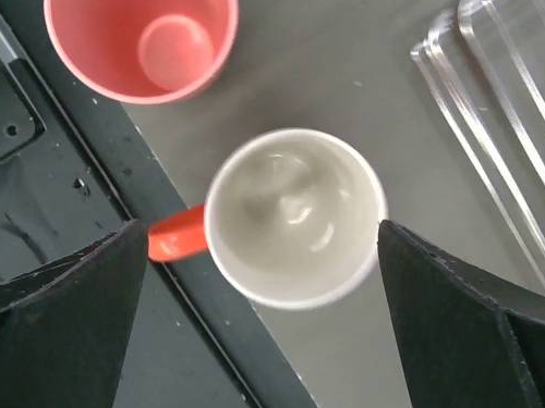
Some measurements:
From the viewpoint of the camera, is the dish rack seen at [519, 64] to the right or left of the orange mug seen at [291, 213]?
right
vertically in the picture, does the orange mug go down or up to reach the dish rack seen at [519, 64]?
up
Does moving the gripper forward 400 millimeters result in the fingertips stopping short of the dish rack seen at [519, 64]?
No.
